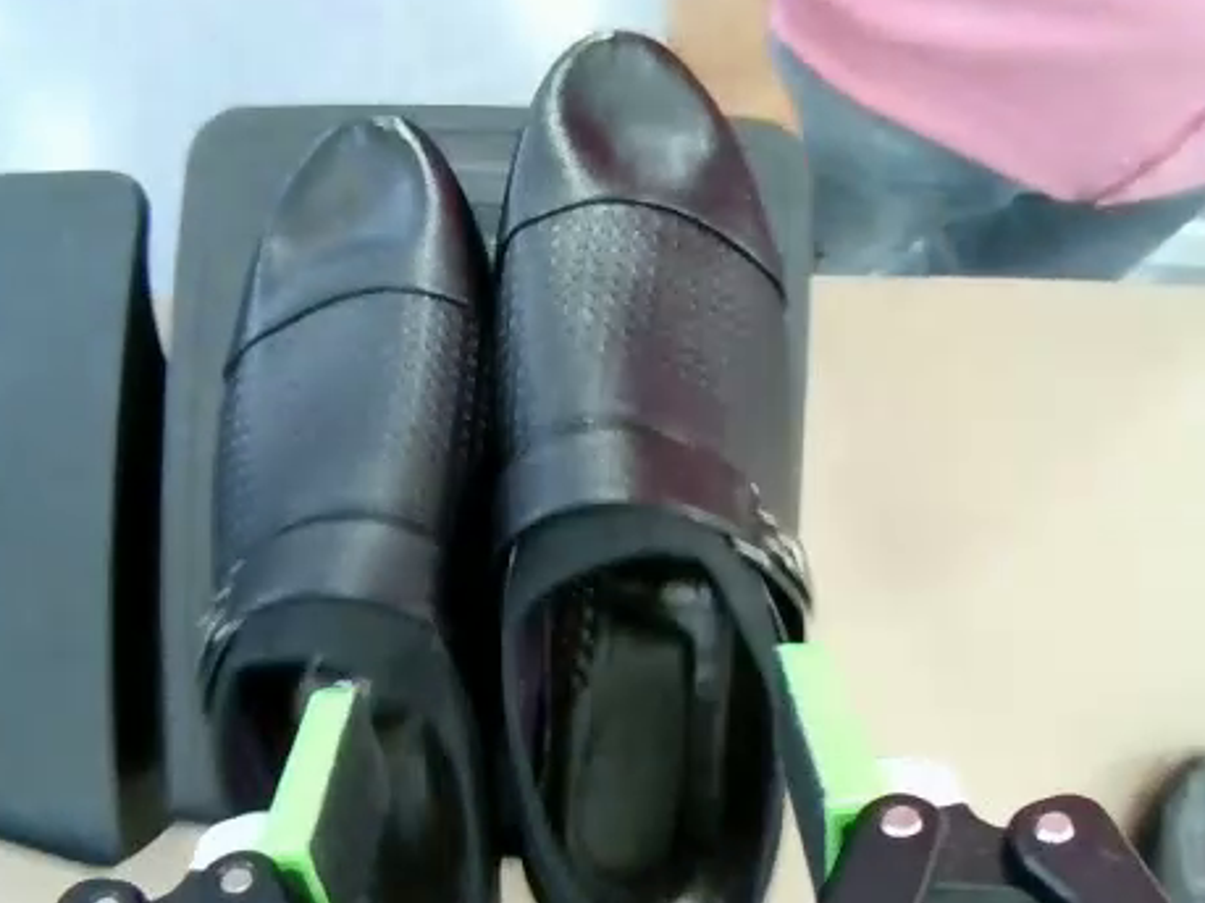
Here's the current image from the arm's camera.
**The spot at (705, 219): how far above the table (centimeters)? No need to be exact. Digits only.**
18

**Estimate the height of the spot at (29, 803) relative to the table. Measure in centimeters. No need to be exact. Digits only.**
7

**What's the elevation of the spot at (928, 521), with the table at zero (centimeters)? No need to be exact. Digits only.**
0

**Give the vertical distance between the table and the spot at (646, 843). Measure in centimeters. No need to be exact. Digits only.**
16

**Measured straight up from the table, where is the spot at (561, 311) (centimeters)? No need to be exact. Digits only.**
18

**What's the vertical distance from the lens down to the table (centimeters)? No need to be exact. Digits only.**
39

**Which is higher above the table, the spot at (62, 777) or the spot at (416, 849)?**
spot at (416, 849)

